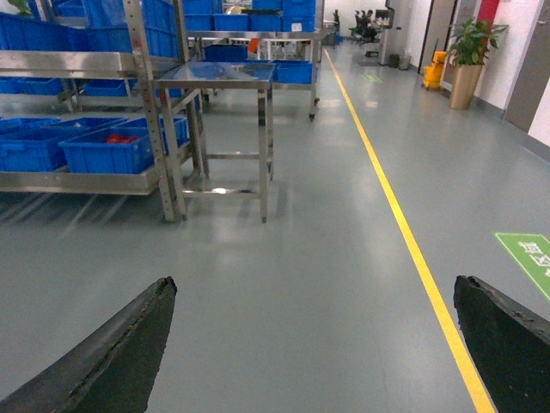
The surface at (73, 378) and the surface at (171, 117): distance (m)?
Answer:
I'd say 1.8 m.
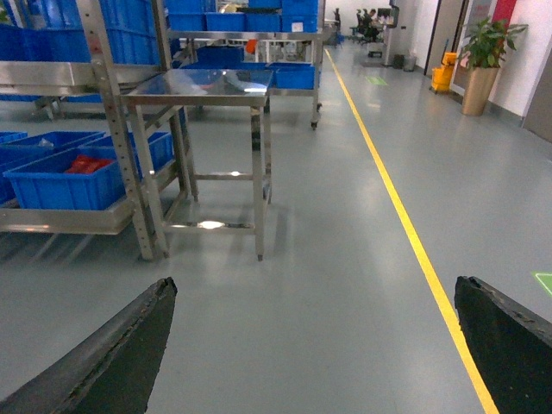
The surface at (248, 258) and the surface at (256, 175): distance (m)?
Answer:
I'd say 0.5 m.
